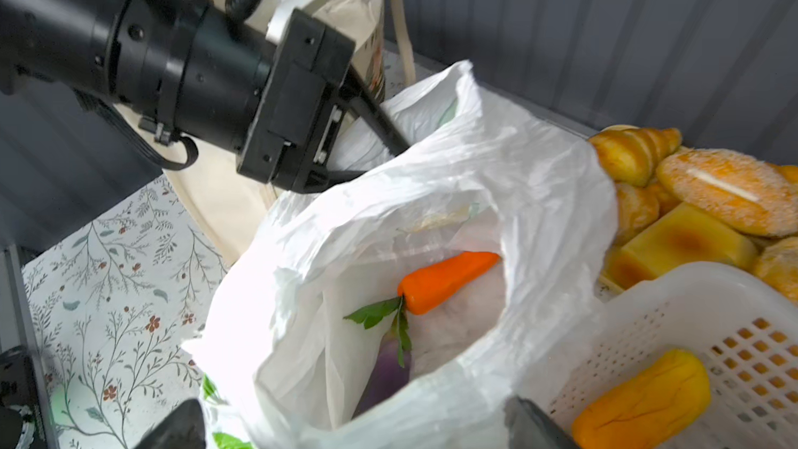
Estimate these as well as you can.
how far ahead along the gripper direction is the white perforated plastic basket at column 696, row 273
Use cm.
about 15.9 cm
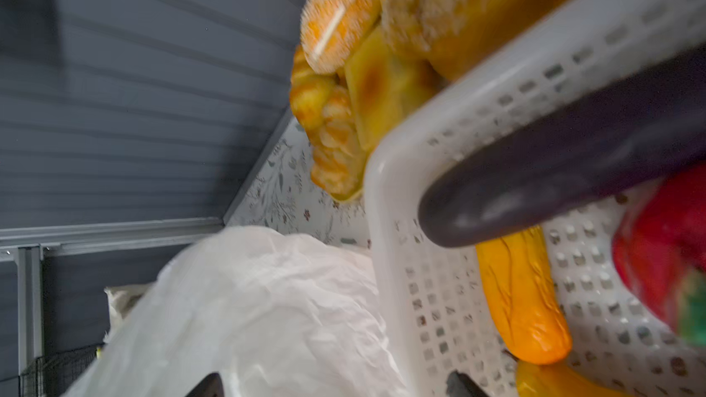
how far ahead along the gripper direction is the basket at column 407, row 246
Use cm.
about 11.1 cm
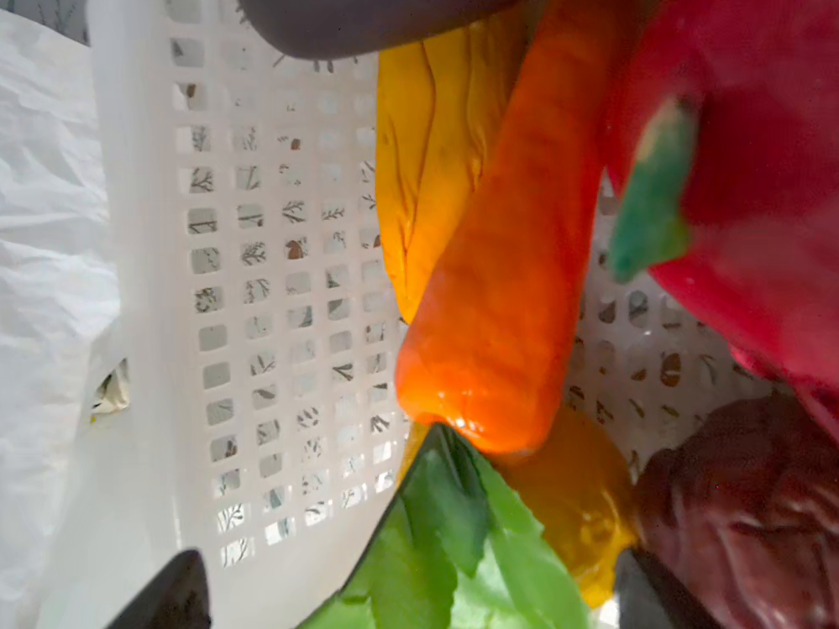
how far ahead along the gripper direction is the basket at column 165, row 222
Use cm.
about 7.7 cm
